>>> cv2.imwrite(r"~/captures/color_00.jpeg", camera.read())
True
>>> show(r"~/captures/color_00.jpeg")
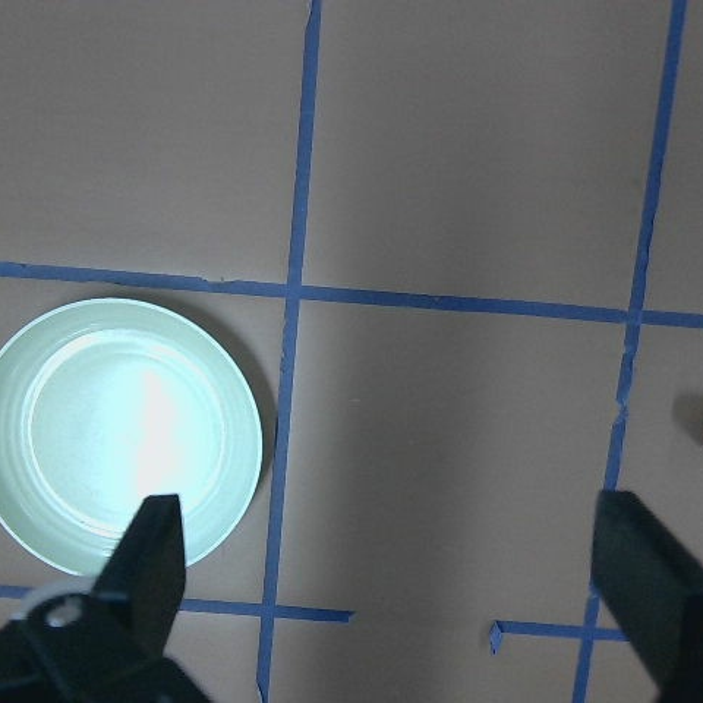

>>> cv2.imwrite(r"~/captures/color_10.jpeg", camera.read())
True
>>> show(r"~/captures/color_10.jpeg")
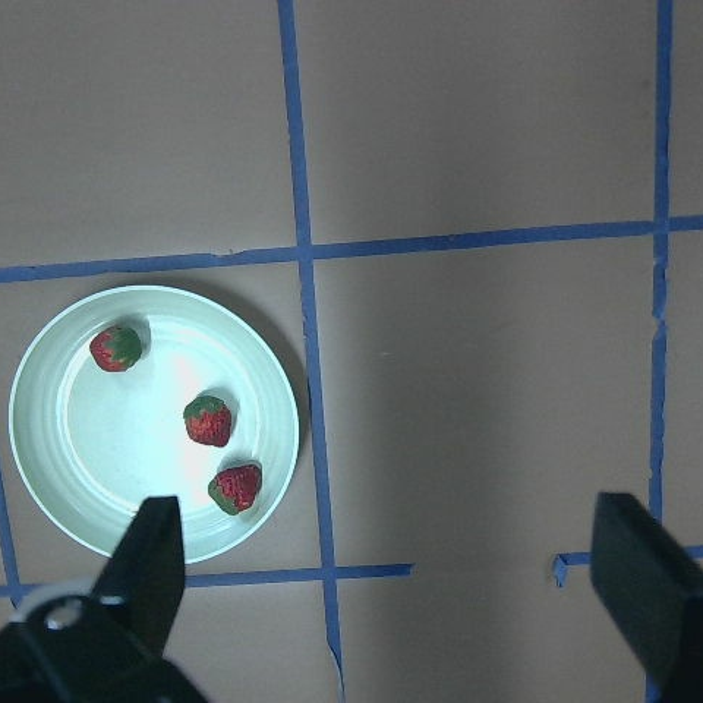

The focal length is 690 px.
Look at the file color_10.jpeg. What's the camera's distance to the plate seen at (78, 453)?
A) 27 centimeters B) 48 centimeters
B
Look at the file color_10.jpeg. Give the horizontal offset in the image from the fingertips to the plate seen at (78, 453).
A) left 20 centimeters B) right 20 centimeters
A
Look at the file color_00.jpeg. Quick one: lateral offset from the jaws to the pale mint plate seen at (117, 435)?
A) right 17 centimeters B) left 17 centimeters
B
